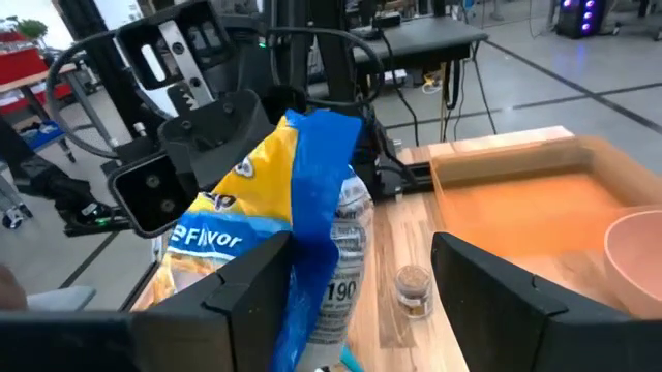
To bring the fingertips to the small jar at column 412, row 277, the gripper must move 79mm to the right, 170mm down and 222mm forward.
